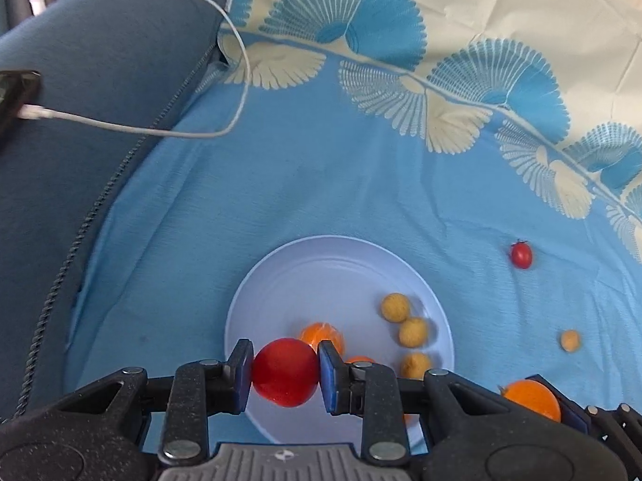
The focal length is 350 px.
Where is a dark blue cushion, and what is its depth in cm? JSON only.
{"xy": [11, 226], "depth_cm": 16.8}
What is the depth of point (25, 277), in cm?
18.8
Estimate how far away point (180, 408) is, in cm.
7.3
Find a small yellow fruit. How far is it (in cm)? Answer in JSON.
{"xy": [394, 306], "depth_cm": 29.1}
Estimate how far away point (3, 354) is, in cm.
16.5
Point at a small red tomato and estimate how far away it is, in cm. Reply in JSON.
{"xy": [287, 368], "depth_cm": 12.8}
